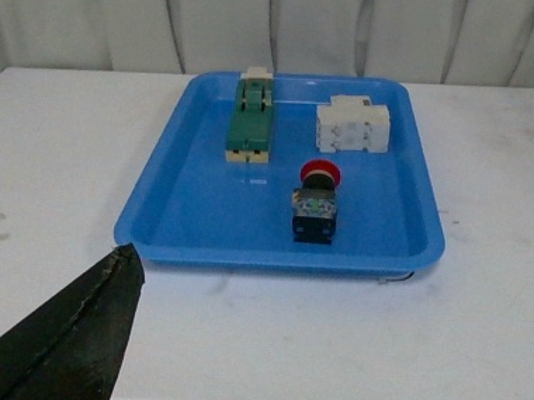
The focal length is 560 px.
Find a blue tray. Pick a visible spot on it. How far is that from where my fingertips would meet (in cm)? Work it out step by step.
Where the fingertips would meet: at (357, 252), depth: about 10.2 cm
Blue tray: at (198, 226), depth: about 49.8 cm
Ahead = object depth - fingertip depth = 49.8 - 10.2 = 39.6 cm
Right of the fingertips: about -10.6 cm
Down from the fingertips: about 6.1 cm
Distance = sqrt(ahead^2 + right^2 + down^2) = sqrt(39.6^2 + (-10.6)^2 + 6.1^2) = 41.4 cm
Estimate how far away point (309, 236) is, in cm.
47.6
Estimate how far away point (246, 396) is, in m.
0.36
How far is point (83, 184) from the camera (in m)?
0.54
